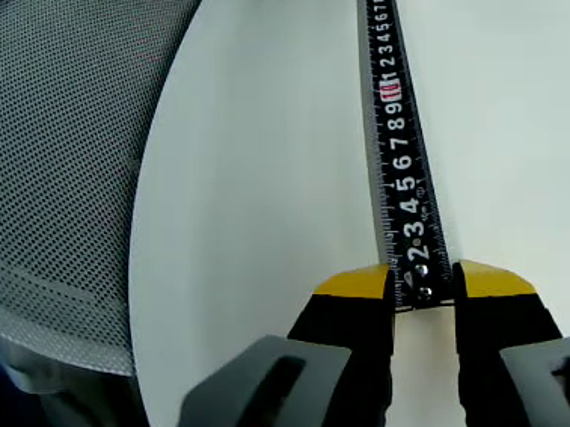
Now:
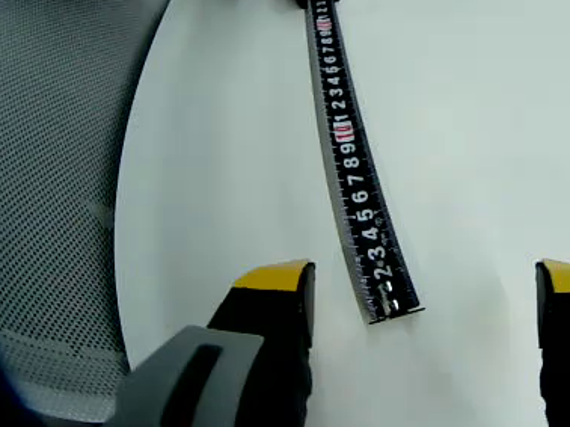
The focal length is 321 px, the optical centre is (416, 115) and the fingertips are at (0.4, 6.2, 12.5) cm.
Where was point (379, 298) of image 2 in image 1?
[409, 283]
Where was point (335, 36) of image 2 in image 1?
out of view
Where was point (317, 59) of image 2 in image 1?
[366, 19]
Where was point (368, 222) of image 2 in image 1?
[408, 192]
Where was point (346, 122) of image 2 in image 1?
[393, 81]
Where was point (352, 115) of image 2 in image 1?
[401, 72]
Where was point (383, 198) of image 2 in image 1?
[428, 166]
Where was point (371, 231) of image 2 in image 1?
[411, 203]
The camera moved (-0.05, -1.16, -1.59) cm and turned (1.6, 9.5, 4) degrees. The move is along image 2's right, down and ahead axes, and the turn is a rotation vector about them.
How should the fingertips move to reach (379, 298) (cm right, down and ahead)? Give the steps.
In image 1: (409, 283)
Lens distortion: too large to triangulate
Depth by eye ≈ 12.8 cm
Right of the camera ≈ -1.7 cm
Down from the camera ≈ 8.3 cm
From the fingertips = (right, down, depth) - fingertips = (-1.7, 8.3, 12.8) - (0.4, 6.2, 12.5) = (-2.1, 2.1, 0.3) cm
Between the fingers? no
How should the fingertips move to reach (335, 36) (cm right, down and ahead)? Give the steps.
In image 1: out of view, so can't triangulate
Depth by eye ≈ 22.3 cm
Right of the camera ≈ -5.9 cm
Down from the camera ≈ -5.7 cm
From the fingertips = (right, down, depth) - fingertips = (-5.9, -5.7, 22.3) - (0.4, 6.2, 12.5) = (-6.3, -11.9, 9.8) cm
Between the fingers? no
